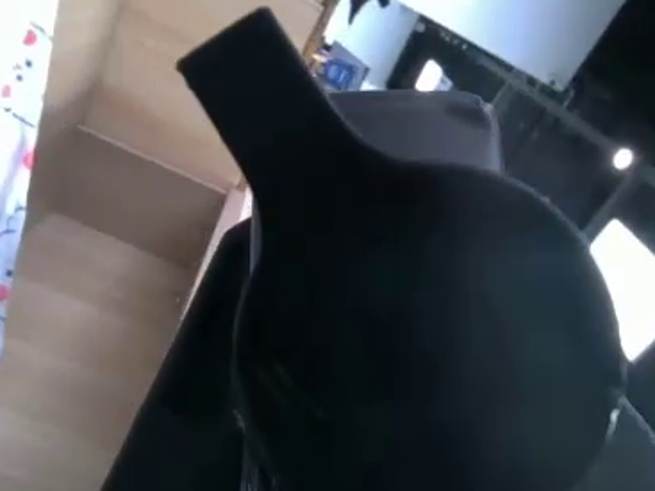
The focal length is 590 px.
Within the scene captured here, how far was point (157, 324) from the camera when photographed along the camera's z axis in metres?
0.762

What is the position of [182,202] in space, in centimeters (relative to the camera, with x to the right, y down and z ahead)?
(-21.4, -6.3, 85.9)

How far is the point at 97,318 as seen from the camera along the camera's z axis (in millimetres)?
709

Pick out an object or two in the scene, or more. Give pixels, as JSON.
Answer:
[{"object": "dark package", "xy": [413, 306]}]

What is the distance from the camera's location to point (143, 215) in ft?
2.824

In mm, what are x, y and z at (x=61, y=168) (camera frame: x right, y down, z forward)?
(-380, -109, 824)

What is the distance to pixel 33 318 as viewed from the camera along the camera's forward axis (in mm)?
661

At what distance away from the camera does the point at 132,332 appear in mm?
724

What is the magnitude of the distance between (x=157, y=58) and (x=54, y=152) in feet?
0.617

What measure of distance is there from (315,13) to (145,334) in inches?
18.78

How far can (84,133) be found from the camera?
0.809m

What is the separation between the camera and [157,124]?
83.1 centimetres

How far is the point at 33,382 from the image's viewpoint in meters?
0.583

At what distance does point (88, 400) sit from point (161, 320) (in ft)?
0.607
